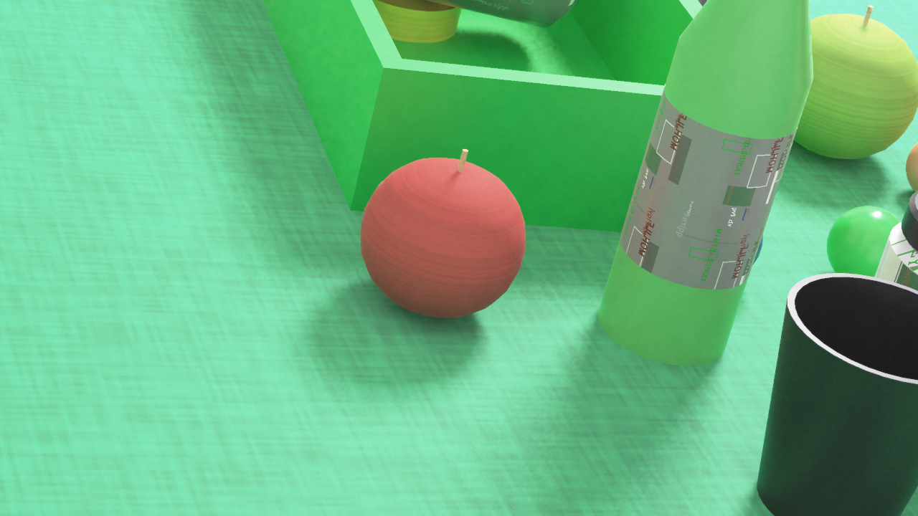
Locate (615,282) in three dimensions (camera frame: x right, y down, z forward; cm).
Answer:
(7.0, 1.1, 108.0)

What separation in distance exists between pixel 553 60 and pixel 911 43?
0.915ft

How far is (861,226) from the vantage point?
3.822 feet

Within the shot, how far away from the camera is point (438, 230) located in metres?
1.02

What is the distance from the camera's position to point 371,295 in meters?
1.07

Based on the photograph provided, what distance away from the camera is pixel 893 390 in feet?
3.05

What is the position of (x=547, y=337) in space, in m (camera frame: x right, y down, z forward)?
(0.039, 0.035, 1.072)

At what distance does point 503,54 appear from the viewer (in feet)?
4.37

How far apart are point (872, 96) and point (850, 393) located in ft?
1.20

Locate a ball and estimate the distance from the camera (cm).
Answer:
(860, 240), 116.3 cm

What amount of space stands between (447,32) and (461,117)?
0.21 metres

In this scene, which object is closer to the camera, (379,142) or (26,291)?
(26,291)

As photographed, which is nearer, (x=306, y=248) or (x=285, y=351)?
(x=285, y=351)

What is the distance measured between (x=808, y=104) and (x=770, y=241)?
0.10 metres

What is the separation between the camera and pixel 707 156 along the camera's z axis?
3.376ft

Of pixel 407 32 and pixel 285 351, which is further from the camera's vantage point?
pixel 407 32

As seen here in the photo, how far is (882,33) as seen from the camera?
50.70 inches

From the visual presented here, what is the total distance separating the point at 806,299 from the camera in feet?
3.23
